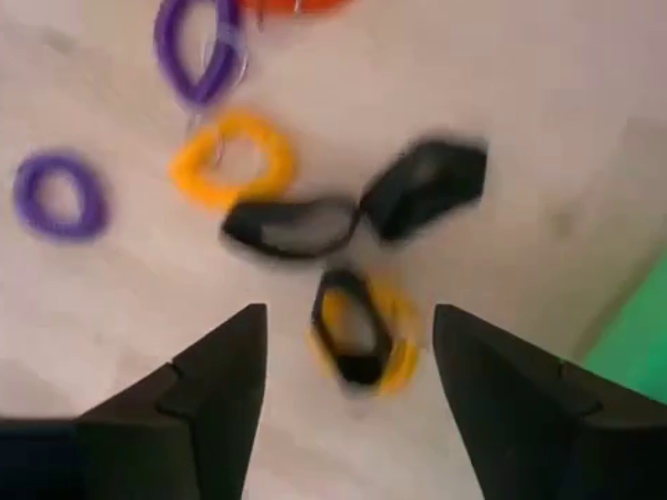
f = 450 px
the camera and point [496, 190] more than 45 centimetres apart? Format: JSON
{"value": false}
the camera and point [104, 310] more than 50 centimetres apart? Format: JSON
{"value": false}
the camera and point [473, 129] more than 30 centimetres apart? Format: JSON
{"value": false}
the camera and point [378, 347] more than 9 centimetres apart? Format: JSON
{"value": true}
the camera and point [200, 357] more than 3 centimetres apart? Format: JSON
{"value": true}
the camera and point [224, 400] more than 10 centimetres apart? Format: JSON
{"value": false}
